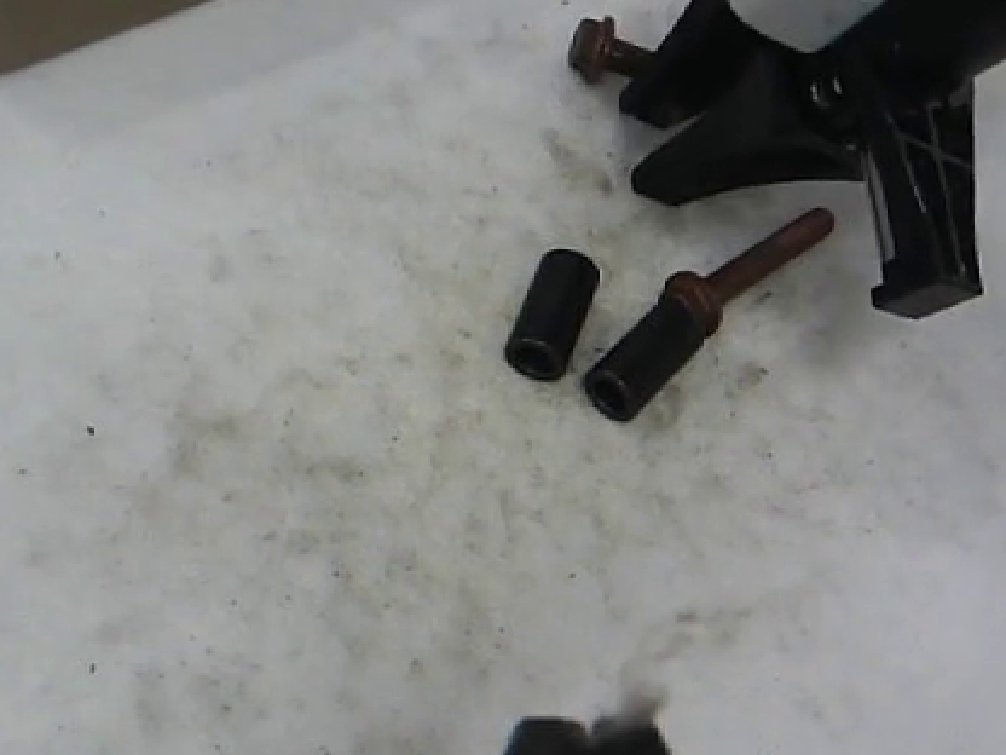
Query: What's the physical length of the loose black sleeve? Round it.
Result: around 4 centimetres
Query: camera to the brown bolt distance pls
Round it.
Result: around 36 centimetres
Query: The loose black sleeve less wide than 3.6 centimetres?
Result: yes
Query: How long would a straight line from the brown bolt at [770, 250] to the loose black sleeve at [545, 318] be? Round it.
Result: around 8 centimetres
